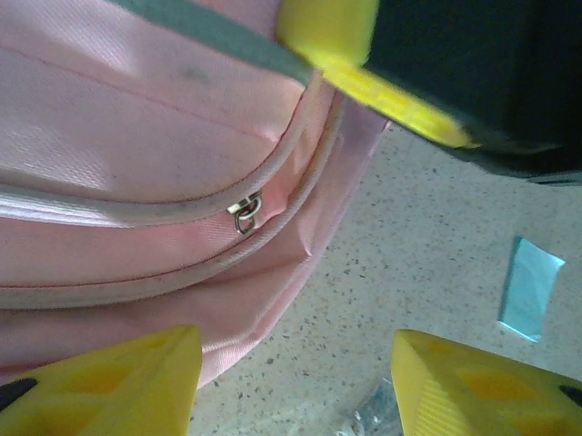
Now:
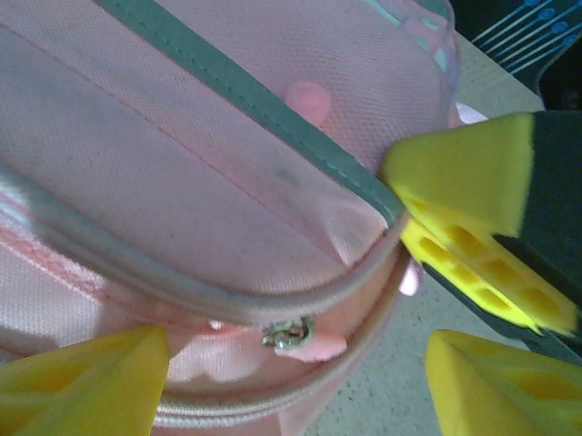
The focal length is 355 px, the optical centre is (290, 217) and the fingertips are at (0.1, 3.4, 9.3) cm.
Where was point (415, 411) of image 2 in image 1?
[441, 273]
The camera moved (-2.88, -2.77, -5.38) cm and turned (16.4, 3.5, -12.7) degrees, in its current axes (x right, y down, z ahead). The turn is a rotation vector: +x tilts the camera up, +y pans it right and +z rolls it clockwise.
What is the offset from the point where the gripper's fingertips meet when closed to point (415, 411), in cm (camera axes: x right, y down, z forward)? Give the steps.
Same point in image 1: (441, 273)
Lens distortion: small
Without the rotation = (441, 273) rotated by (-16.4, -3.5, 12.7) degrees = (401, 415)
Disparity in x = 401 - 415 = -14 px
Pixels from centre = 401 - 290 = 111 px
Depth = (focal length * move right - pixels from centre * move ahead) / disparity = (355 * (-2.88) - 111 * (-5.38)) / (-14) = (-1022.4 - (-597.18)) / (-14) = -425.22 / (-14) = 30.4 cm
Right of the camera ~ 10.8 cm
Down from the camera ~ 16.8 cm
From the fingertips = (right, down, depth) - fingertips = (10.8, 16.8, 30.4) - (0.1, 3.4, 9.3) = (10.7, 13.4, 21.1) cm
Between the fingers? no
